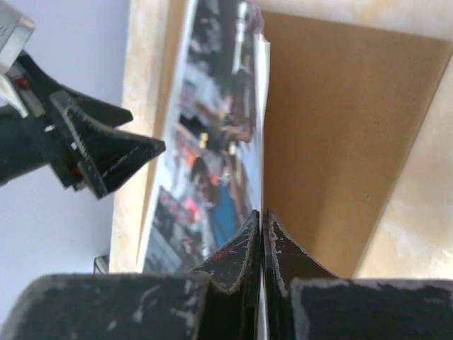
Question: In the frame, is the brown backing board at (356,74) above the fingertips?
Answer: Yes.

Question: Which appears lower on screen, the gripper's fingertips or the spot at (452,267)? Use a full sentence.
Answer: The spot at (452,267) is lower in the 2D image.

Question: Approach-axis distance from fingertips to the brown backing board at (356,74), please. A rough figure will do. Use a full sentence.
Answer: The approach depth from the fingertips to the brown backing board at (356,74) is about 10 cm.

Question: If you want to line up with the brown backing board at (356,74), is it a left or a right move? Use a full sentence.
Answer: In the photo, the brown backing board at (356,74) is found to the right of the gripper.

